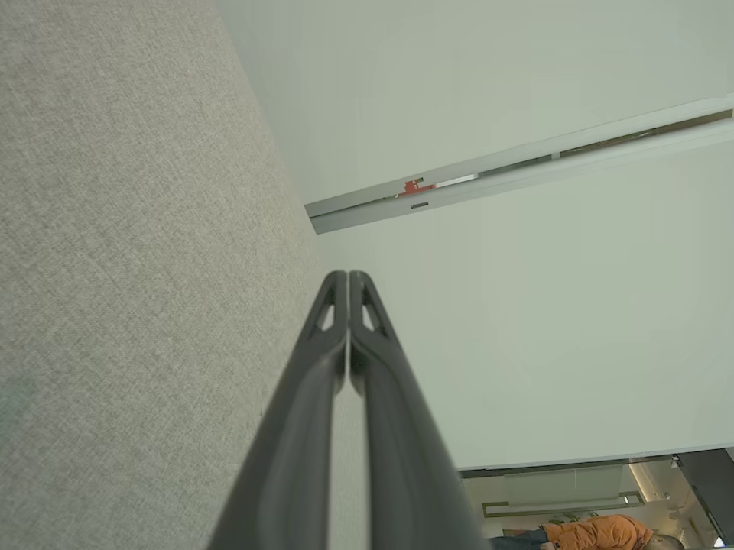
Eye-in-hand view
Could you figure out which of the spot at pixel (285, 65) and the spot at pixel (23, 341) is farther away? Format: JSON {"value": "spot at pixel (285, 65)"}
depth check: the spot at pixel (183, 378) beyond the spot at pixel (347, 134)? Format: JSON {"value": false}
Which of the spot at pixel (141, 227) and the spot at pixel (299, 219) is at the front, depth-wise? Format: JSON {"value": "spot at pixel (141, 227)"}
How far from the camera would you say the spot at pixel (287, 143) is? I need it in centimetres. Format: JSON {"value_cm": 70.1}
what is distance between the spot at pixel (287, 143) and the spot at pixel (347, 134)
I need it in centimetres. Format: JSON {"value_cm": 11.9}
